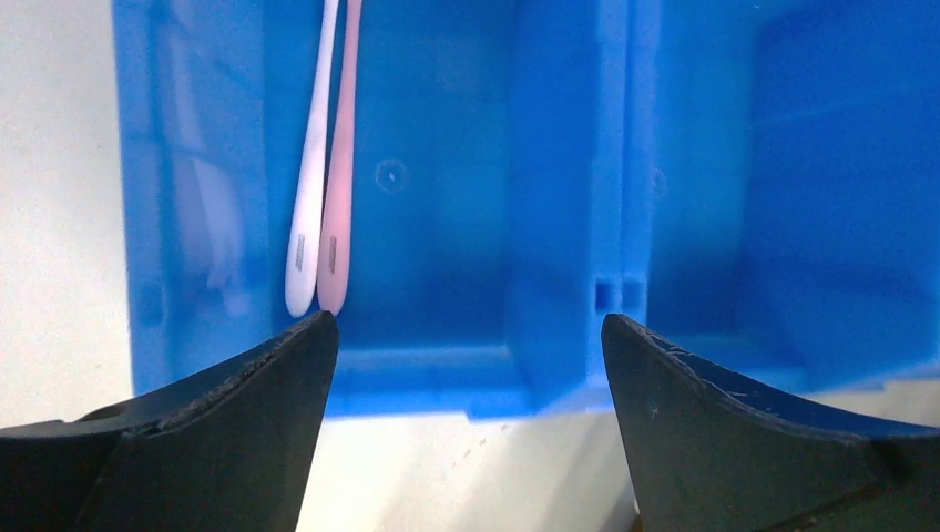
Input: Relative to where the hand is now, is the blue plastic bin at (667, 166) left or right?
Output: Right!
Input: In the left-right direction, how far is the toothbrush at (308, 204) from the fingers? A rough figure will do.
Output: Close to 3 inches left.
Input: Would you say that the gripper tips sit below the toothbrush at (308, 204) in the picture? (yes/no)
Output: Yes.
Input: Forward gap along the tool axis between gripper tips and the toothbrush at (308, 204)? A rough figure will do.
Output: Approx. 4 inches.
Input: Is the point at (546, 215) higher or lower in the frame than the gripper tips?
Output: The point at (546, 215) is higher in the frame.
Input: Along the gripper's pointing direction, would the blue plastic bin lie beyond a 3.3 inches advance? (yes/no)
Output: Yes.
